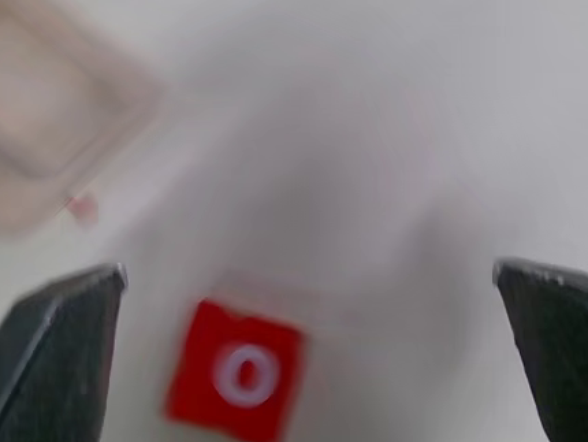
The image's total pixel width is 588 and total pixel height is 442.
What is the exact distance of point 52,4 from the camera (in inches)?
5.93

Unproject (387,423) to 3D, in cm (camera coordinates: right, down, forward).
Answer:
(2.1, 4.5, 12.0)

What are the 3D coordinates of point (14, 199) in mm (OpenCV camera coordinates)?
(-74, -6, 138)

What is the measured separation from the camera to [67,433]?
6.9 centimetres

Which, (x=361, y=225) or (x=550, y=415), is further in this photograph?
(x=361, y=225)

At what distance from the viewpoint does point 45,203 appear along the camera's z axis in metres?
0.139

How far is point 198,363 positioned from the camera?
122mm

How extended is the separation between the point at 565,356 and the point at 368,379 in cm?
5.3

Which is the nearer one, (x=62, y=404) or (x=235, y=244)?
(x=62, y=404)

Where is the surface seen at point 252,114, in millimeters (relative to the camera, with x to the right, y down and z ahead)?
(-12, -29, 149)

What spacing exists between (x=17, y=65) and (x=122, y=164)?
4.2cm

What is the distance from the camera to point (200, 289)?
0.132 metres

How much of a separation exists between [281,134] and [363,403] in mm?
72

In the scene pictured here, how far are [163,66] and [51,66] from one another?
31 millimetres

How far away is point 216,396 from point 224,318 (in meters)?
0.018

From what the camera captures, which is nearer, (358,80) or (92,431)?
(92,431)

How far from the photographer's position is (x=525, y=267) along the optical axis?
3.87 inches

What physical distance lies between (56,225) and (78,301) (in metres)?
0.070

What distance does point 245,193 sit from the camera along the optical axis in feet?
0.466

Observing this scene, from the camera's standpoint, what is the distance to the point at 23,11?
149 mm

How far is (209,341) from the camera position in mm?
125
